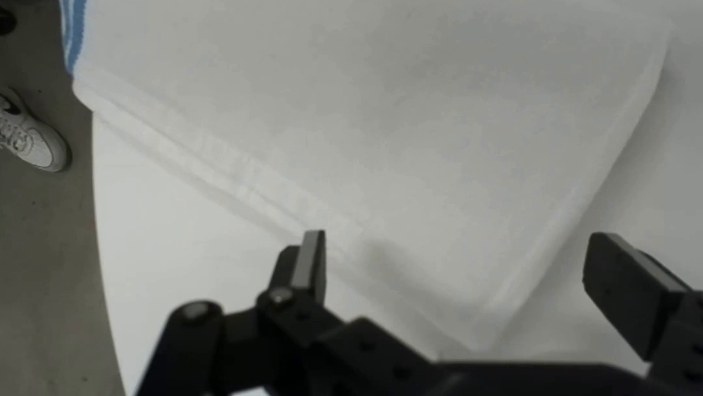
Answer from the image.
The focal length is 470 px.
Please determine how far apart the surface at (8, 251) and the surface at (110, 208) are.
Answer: approx. 142.1 centimetres
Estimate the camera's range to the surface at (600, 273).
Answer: approx. 15.0 centimetres
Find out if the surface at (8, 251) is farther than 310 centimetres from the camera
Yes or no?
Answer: no
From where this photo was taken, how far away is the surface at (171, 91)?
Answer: approx. 24.1 centimetres
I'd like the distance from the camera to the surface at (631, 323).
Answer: approx. 13.3 centimetres
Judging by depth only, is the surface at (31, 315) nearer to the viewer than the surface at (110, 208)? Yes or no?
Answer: no
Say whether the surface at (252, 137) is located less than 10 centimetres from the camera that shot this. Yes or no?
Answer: no
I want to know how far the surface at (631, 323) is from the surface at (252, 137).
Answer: approx. 17.4 centimetres
